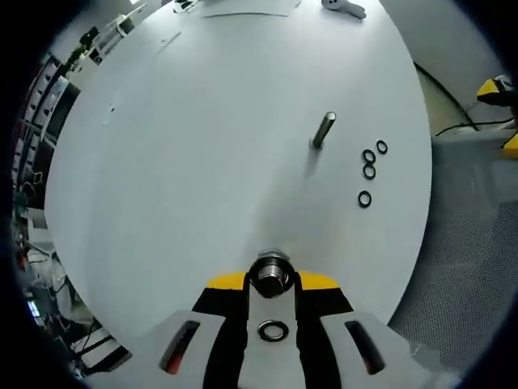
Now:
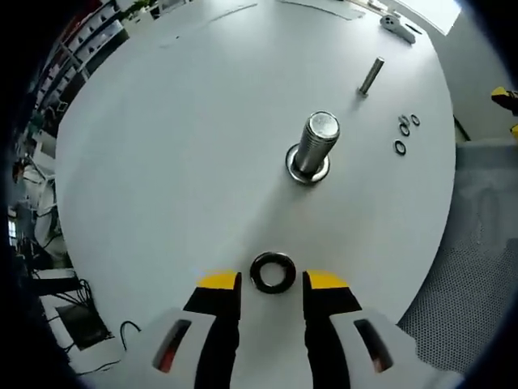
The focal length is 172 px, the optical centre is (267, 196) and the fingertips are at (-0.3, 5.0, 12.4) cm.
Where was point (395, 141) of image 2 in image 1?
[359, 193]
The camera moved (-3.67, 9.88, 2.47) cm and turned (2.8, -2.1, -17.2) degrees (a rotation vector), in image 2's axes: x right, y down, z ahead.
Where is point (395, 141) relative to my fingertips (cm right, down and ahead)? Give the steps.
Match in image 1: (359, 193)
Lens distortion: too large to triangulate
Depth ≈ 15.0 cm
Right of the camera ≈ 14.8 cm
Down from the camera ≈ -6.3 cm
Offset = (right, down, depth) − fingertips = (14.8, -6.3, 15.0) − (-0.3, 5.0, 12.4) = (15.1, -11.3, 2.6) cm
Is that point where the fingertips would close? no
